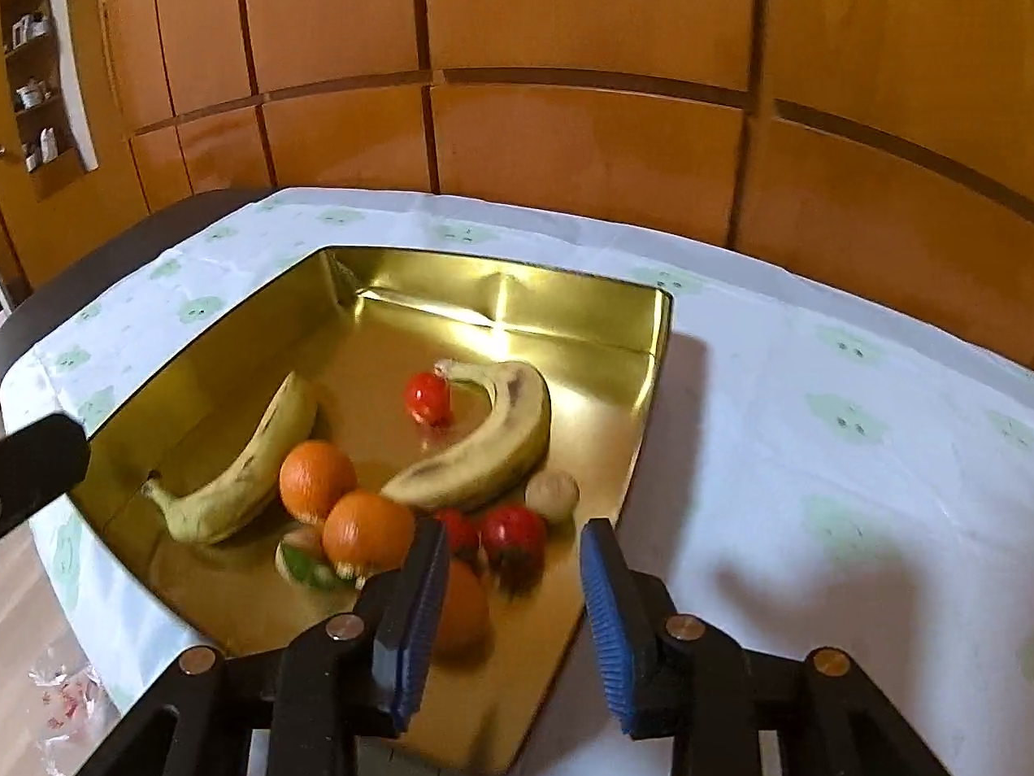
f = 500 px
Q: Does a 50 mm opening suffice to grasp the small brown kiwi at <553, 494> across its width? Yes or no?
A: yes
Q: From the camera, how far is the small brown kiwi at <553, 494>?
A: 9 in
